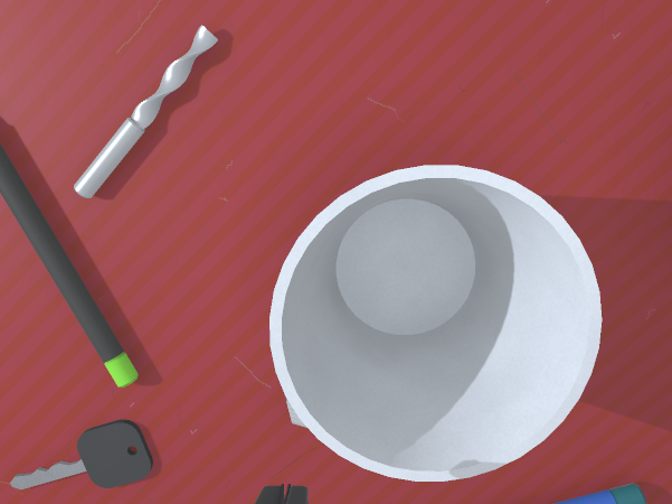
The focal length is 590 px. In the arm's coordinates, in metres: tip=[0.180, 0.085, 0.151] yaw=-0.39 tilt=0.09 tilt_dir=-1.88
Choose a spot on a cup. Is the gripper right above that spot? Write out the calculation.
Cup: pixel (435, 323)
Spot straight below the gripper: (312, 334)
Error right in the image ≈ 0.046 m
Error up in the image ≈ 0.007 m
Image right, in the arm's axes = (cos(yaw), sin(yaw)) = (cos(-0.39), sin(-0.39)) = (0.925, -0.380)
Image up, in the arm's axes = (-sin(yaw), cos(yaw)) = (0.380, 0.925)
Move = error right × image right + error up × image up = 0.046 × (0.925, -0.380) + 0.007 × (0.380, 0.925) = (0.045, -0.011) m
New position = tip + move = (0.180, 0.085) + (0.045, -0.011) = (0.225, 0.074) m
Distance to move = √(0.045² + (-0.011)²) = 0.046 m
Lined up (within 0.02 m)? 0.046 ≥ 0.02, so no
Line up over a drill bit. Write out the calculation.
Drill bit: pixel (141, 118)
Spot straight below the gripper: (312, 334)
Error right in the image ≈ -0.059 m
Error up in the image ≈ 0.081 m
Image right, in the arm's axes = (cos(yaw), sin(yaw)) = (cos(-0.39), sin(-0.39)) = (0.925, -0.380)
Image up, in the arm's axes = (-sin(yaw), cos(yaw)) = (0.380, 0.925)
Move = error right × image right + error up × image up = -0.059 × (0.925, -0.380) + 0.081 × (0.380, 0.925) = (-0.024, 0.097) m
New position = tip + move = (0.180, 0.085) + (-0.024, 0.097) = (0.156, 0.182) m
Distance to move = √((-0.024)² + 0.097²) = 0.100 m
Lined up already (within 0.02 m)? 0.100 ≥ 0.02, so no
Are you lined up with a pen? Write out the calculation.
Pen: pixel (55, 259)
Spot straight below the gripper: (312, 334)
Error right in the image ≈ -0.093 m
Error up in the image ≈ 0.031 m
Image right, in the arm's axes = (cos(yaw), sin(yaw)) = (cos(-0.39), sin(-0.39)) = (0.925, -0.380)
Image up, in the arm's axes = (-sin(yaw), cos(yaw)) = (0.380, 0.925)
Move = error right × image right + error up × image up = -0.093 × (0.925, -0.380) + 0.031 × (0.380, 0.925) = (-0.074, 0.064) m
New position = tip + move = (0.180, 0.085) + (-0.074, 0.064) = (0.106, 0.149) m
Distance to move = √((-0.074)² + 0.064²) = 0.098 m
Lined up (within 0.02 m)? 0.098 ≥ 0.02, so no
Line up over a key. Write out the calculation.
Key: pixel (101, 458)
Spot straight below the gripper: (312, 334)
Error right in the image ≈ -0.086 m
Error up in the image ≈ -0.052 m
Image right, in the arm's axes = (cos(yaw), sin(yaw)) = (cos(-0.39), sin(-0.39)) = (0.925, -0.380)
Image up, in the arm's axes = (-sin(yaw), cos(yaw)) = (0.380, 0.925)
Move = error right × image right + error up × image up = -0.086 × (0.925, -0.380) + (-0.052) × (0.380, 0.925) = (-0.099, -0.015) m
New position = tip + move = (0.180, 0.085) + (-0.099, -0.015) = (0.081, 0.070) m
Distance to move = √((-0.099)² + (-0.015)²) = 0.100 m
Lined up already (within 0.02 m)? 0.100 ≥ 0.02, so no
